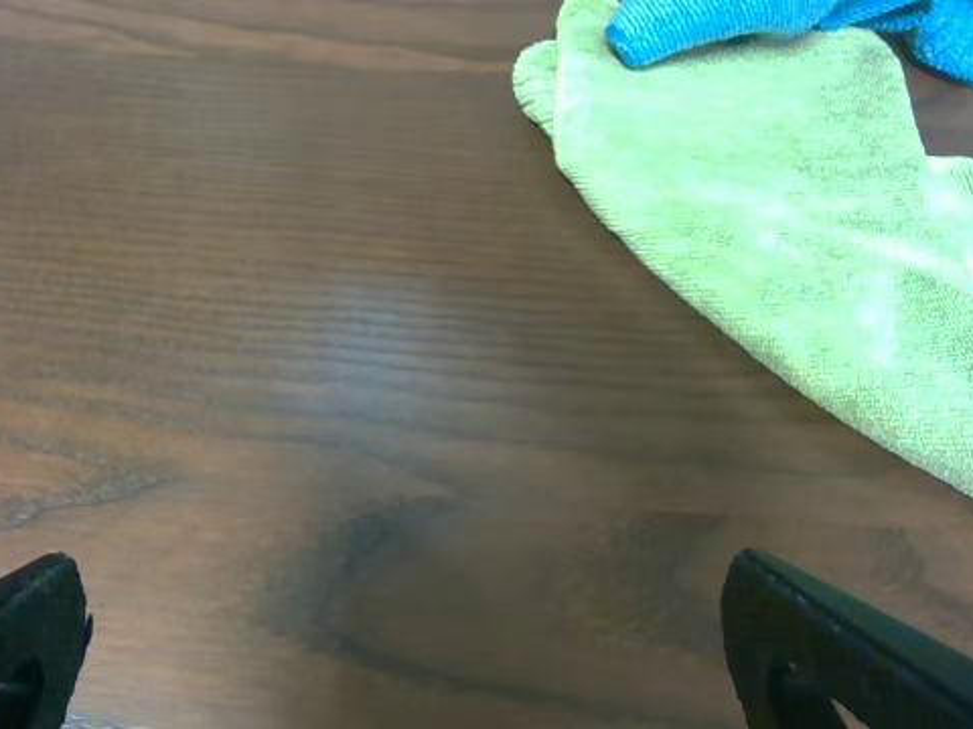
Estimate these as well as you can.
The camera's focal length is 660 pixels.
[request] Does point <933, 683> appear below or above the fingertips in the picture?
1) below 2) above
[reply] 1
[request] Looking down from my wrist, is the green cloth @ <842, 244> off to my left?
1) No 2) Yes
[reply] 1
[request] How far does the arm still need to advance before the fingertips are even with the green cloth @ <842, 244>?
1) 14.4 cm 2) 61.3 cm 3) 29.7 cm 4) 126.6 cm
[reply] 1
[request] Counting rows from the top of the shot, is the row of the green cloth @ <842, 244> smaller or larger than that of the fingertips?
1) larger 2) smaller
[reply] 2
